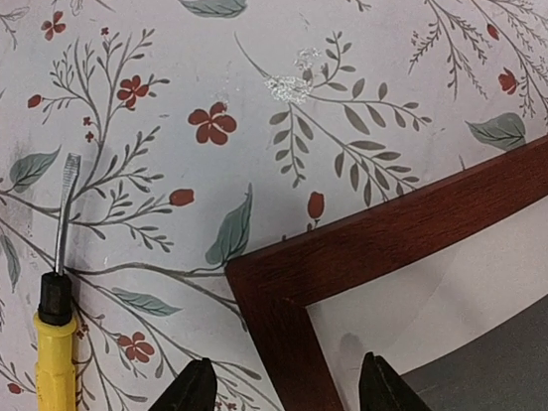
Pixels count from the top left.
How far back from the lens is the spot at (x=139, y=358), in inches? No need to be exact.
5 in.
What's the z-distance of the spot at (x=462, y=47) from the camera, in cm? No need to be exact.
12 cm.
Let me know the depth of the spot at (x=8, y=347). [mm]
125 mm.
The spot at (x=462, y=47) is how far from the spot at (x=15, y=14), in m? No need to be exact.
0.21 m.
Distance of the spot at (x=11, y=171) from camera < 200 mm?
Yes.
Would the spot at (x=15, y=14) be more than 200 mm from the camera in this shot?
No.
